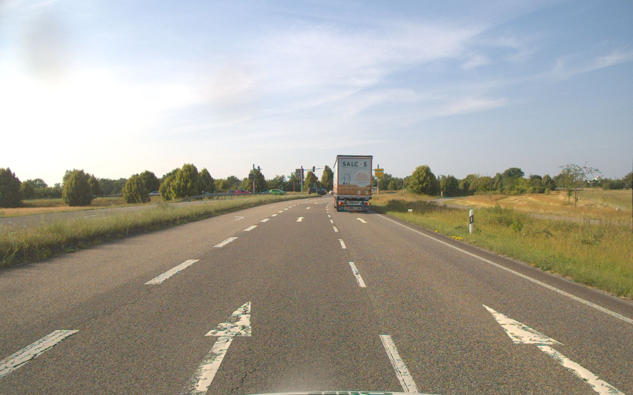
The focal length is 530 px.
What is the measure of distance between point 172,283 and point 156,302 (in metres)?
1.47

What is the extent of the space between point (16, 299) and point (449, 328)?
5.76 meters

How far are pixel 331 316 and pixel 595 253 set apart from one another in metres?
9.82

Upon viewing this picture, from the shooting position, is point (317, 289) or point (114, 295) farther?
point (317, 289)

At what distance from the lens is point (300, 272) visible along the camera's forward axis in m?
10.0

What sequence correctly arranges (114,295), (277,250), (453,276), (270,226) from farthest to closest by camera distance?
(270,226) → (277,250) → (453,276) → (114,295)

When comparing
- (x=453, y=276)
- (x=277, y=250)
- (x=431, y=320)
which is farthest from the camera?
(x=277, y=250)

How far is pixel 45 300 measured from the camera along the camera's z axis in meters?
7.35

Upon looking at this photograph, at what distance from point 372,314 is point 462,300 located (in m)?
1.70

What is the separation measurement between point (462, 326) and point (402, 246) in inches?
351

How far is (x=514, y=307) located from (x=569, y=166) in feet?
133

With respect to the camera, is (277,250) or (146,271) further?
(277,250)

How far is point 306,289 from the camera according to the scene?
27.0 ft

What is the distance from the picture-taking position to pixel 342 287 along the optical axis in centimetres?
848

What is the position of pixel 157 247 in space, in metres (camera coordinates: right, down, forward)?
(-4.36, 1.34, 14.18)

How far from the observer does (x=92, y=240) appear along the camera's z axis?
48.8ft

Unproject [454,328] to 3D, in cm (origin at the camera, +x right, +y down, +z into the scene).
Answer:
(150, 145, 604)

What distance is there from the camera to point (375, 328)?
5901 millimetres

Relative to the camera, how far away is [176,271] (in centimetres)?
1002

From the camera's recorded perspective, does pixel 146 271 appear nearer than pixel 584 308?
No

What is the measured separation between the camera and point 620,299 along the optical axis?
7889 millimetres

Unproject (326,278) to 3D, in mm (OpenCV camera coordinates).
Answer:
(88, 1394, 9191)

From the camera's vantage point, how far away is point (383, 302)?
24.3ft
